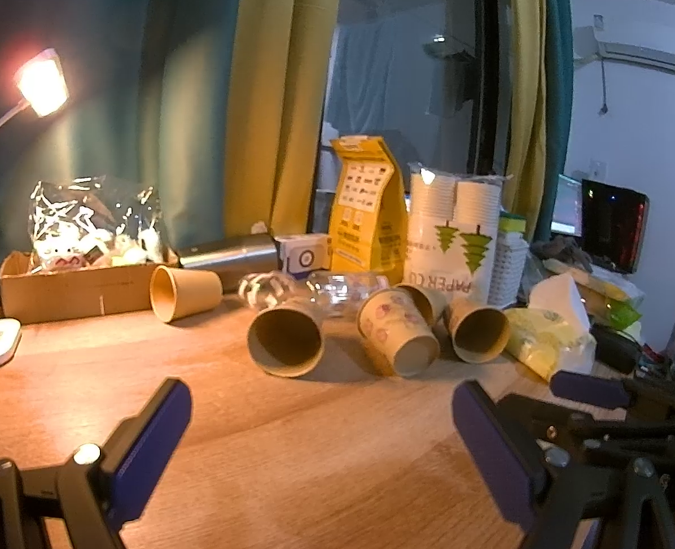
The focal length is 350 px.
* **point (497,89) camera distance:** 116.3 centimeters
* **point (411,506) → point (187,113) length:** 52.3 centimeters
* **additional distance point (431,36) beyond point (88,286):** 91.4 centimeters
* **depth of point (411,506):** 18.7 centimeters
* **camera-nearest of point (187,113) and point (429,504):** Point (429,504)
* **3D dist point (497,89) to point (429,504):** 146.0 centimeters
